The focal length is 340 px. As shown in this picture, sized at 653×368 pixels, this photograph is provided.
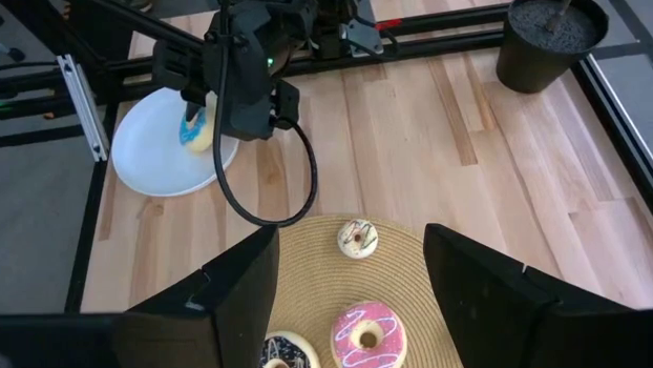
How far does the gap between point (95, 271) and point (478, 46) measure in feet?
2.124

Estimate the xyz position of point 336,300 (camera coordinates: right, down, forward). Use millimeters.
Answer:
(12, 136, 402)

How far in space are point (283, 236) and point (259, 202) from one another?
6.1 centimetres

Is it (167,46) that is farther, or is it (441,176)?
(441,176)

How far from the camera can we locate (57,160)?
1.526m

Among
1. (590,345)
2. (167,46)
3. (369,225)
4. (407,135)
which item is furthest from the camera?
(407,135)

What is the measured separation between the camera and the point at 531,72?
462 millimetres

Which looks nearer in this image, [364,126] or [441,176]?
[441,176]

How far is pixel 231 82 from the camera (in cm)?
30.3

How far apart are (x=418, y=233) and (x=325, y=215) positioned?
0.393 feet

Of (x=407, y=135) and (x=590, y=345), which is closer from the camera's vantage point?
(x=590, y=345)

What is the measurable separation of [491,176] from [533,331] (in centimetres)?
43.4

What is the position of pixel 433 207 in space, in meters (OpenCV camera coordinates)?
(0.138, 0.031, 0.442)

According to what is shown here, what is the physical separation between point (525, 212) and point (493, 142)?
0.349 feet

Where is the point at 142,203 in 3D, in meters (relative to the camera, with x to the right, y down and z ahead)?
(-0.260, 0.027, 0.481)

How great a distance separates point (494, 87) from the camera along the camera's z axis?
0.514m

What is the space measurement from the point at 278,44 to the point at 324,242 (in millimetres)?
237

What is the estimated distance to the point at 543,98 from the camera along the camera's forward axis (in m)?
0.499

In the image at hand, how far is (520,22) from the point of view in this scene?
452 millimetres

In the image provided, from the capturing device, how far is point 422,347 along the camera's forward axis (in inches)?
14.68

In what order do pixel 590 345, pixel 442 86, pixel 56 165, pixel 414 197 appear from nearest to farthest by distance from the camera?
pixel 590 345, pixel 414 197, pixel 442 86, pixel 56 165

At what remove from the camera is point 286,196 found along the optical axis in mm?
467

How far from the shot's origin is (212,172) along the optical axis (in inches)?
18.90
